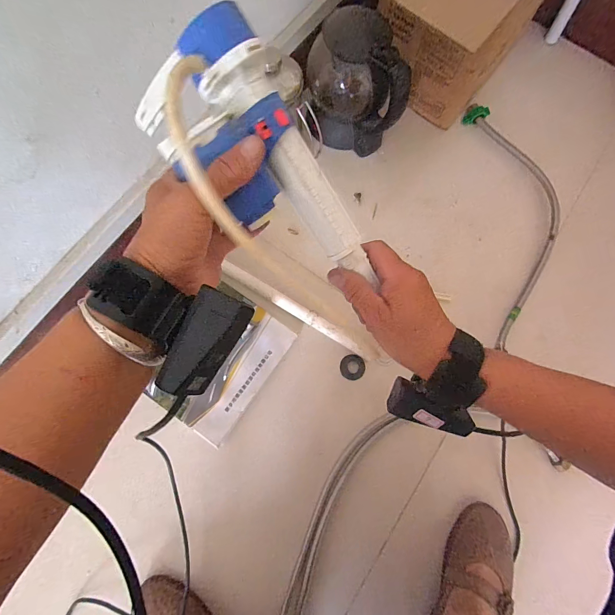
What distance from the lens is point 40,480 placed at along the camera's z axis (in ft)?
0.435

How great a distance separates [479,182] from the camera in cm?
64.3

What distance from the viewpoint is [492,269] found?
23.85 inches

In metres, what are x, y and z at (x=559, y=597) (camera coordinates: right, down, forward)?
(0.354, 0.406, 0.455)

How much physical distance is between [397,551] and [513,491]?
0.212 m

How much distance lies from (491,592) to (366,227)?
1.919 ft

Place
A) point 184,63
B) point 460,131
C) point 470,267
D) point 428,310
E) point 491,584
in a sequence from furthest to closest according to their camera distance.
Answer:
point 460,131 > point 470,267 > point 491,584 > point 428,310 > point 184,63

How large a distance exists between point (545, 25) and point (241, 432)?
1.054 meters

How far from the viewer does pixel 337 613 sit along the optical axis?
48.1 centimetres

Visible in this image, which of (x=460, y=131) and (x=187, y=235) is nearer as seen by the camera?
(x=187, y=235)

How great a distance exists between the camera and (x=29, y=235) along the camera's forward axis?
1.255 feet

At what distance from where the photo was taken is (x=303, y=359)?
54.9cm

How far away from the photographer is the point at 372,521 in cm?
51.5

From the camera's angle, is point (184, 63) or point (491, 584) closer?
point (184, 63)

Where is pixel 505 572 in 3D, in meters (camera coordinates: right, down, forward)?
(0.280, 0.375, 0.460)

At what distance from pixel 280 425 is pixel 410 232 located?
425 millimetres

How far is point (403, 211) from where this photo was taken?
0.631 meters

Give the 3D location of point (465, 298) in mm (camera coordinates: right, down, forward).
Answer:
(284, -15, 585)

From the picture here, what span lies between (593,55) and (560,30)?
0.294 ft

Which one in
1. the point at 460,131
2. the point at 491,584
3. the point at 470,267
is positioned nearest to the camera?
the point at 491,584

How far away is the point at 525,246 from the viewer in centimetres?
61.0

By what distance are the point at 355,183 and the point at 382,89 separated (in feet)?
0.504

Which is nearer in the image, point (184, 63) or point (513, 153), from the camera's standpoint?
point (184, 63)
